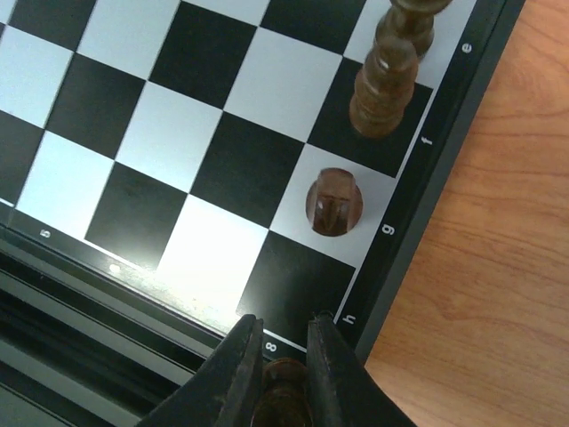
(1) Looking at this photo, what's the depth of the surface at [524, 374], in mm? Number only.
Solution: 121
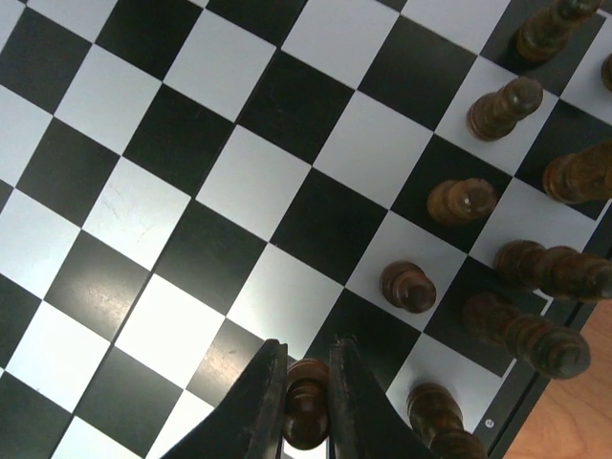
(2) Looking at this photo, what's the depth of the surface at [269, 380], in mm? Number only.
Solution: 69
